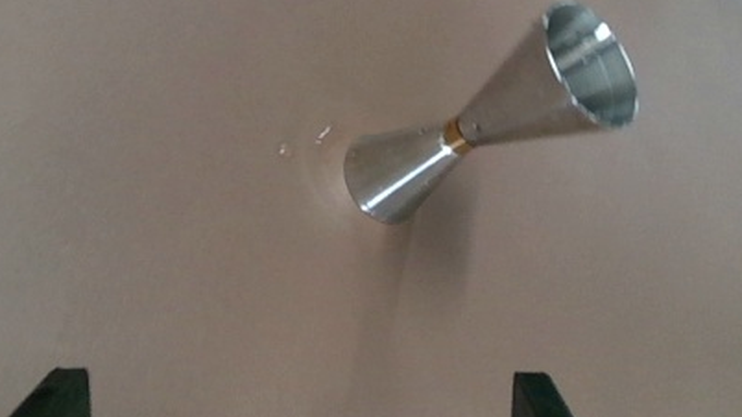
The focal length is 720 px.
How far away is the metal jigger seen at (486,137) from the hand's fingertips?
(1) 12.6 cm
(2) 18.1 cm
1
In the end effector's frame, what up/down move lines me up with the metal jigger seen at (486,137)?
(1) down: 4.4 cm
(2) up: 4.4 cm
2
